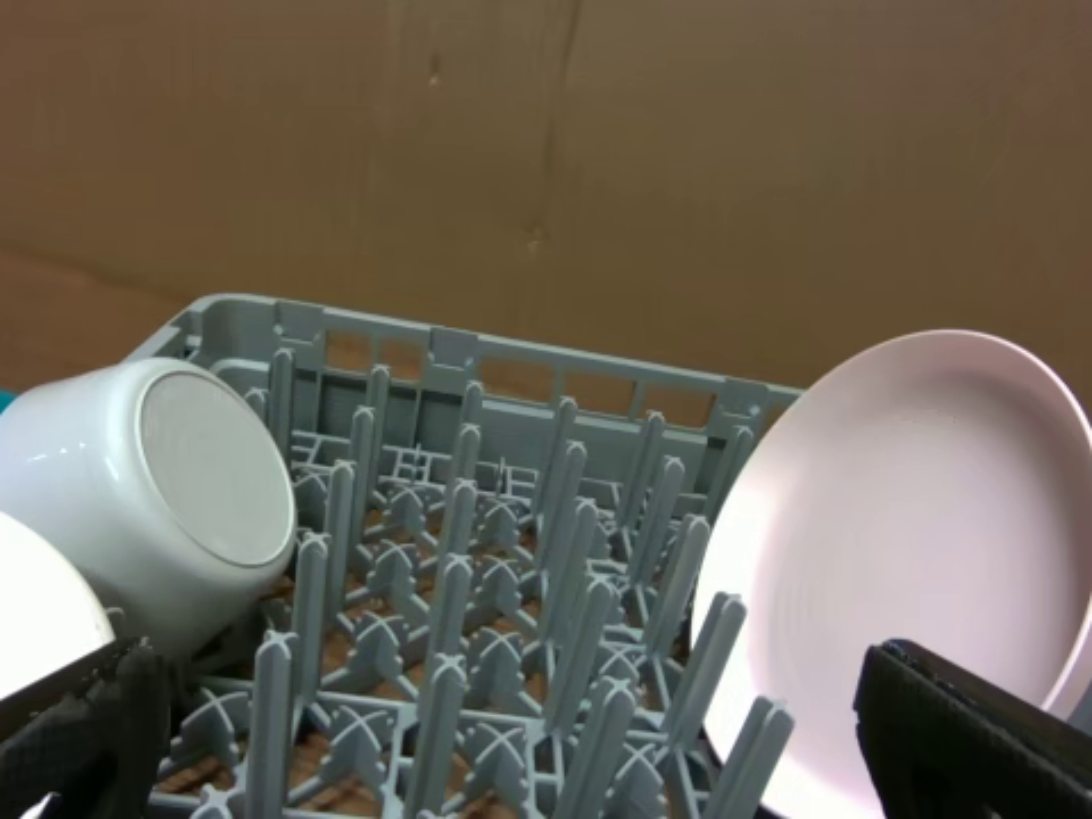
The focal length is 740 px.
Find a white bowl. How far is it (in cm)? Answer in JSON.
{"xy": [133, 458], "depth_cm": 23.8}
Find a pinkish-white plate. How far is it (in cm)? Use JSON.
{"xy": [920, 522], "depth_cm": 28.4}
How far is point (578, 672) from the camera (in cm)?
30.3
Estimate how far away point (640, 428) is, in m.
0.468
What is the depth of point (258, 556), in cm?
27.2
